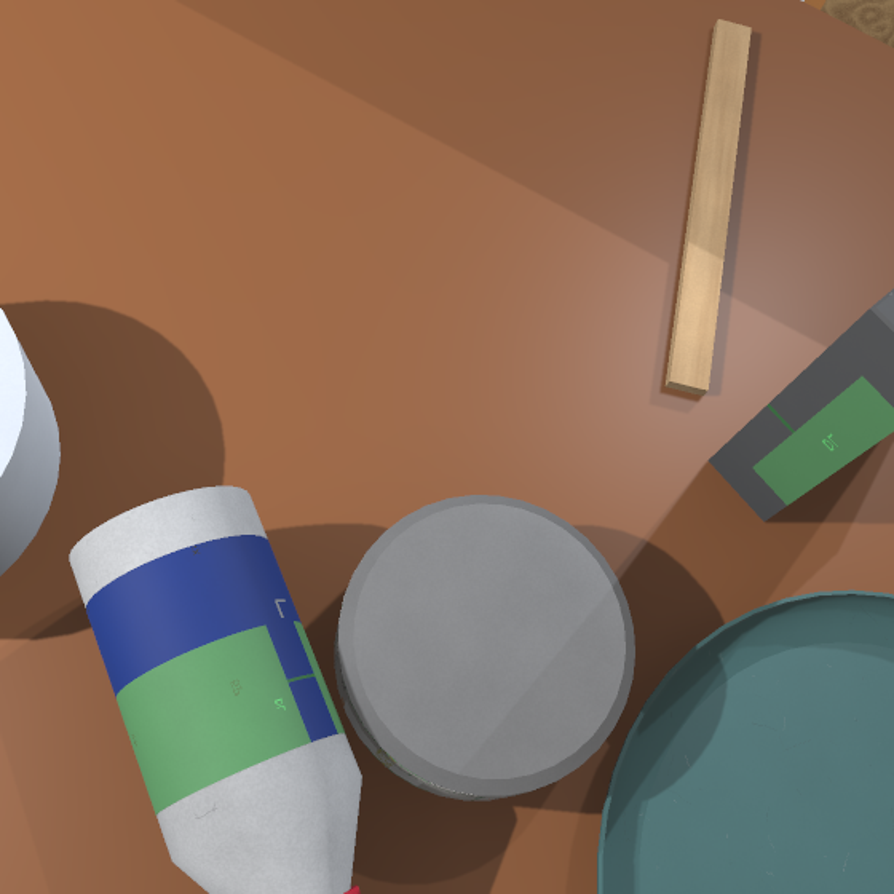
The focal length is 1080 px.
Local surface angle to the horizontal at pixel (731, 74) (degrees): 0 degrees
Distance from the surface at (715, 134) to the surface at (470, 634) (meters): 0.225 m
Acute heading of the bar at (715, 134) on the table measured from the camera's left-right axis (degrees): 79 degrees
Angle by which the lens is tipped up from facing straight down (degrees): 22 degrees
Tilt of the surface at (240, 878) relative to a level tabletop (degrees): 44 degrees
